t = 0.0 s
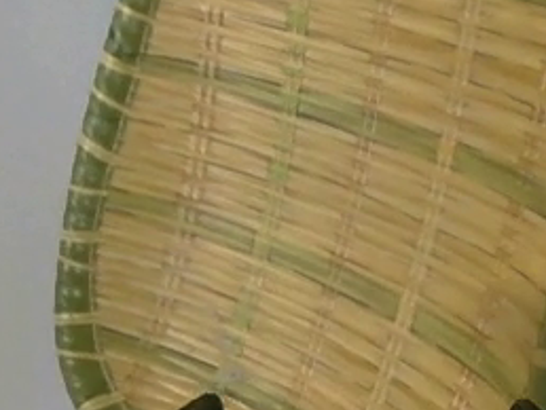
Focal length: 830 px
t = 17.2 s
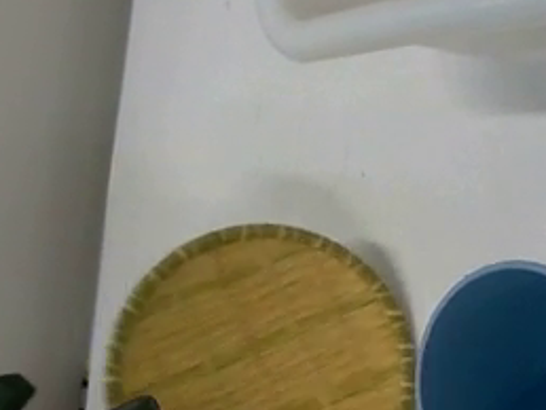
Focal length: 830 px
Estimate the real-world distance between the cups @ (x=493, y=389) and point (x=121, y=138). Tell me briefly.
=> Between the cups @ (x=493, y=389) and point (x=121, y=138), the distance is 21.7 inches.
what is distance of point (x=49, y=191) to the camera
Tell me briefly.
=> In camera coordinates, point (x=49, y=191) has a depth of 32.9 inches.
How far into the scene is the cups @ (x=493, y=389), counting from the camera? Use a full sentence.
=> The estimated depth of the cups @ (x=493, y=389) from the camera is 12.4 inches.
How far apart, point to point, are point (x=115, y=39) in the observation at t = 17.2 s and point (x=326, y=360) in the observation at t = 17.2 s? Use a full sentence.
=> The direct distance between point (x=115, y=39) in the observation at t = 17.2 s and point (x=326, y=360) in the observation at t = 17.2 s works out to 18.3 inches.
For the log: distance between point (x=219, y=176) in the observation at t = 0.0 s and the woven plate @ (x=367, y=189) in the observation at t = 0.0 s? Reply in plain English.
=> Straight-line distance, point (x=219, y=176) in the observation at t = 0.0 s to the woven plate @ (x=367, y=189) in the observation at t = 0.0 s: 2.0 inches.
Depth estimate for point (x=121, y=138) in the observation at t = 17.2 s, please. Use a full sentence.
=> The camera's distance to point (x=121, y=138) in the observation at t = 17.2 s comes out to 31.6 inches.
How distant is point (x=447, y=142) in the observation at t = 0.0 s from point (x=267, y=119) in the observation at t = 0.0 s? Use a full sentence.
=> The estimated distance from point (x=447, y=142) in the observation at t = 0.0 s to point (x=267, y=119) in the observation at t = 0.0 s is 2.3 inches.
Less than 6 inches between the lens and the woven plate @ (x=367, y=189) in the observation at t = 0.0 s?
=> No
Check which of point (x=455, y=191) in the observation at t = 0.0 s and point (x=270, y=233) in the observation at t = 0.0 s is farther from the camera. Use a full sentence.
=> Ranking point (x=455, y=191) in the observation at t = 0.0 s and point (x=270, y=233) in the observation at t = 0.0 s by depth, the farther comes out as point (x=270, y=233) in the observation at t = 0.0 s.
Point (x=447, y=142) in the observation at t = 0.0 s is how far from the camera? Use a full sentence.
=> Point (x=447, y=142) in the observation at t = 0.0 s lies at roughly 8.1 inches from the camera.
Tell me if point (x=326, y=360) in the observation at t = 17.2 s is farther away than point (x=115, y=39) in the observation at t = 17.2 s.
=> No
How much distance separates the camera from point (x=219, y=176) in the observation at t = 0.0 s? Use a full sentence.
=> Point (x=219, y=176) in the observation at t = 0.0 s is at a depth of 10.1 inches.
